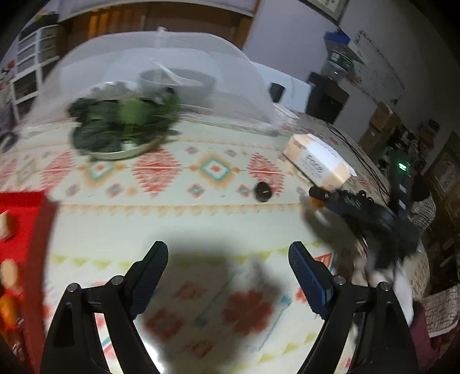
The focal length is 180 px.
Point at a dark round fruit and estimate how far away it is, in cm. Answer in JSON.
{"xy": [262, 192], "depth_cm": 24.0}
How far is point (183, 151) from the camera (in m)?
0.279
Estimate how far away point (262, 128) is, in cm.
37.1
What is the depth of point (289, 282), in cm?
18.2
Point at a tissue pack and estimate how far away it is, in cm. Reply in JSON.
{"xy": [319, 164], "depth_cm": 29.2}
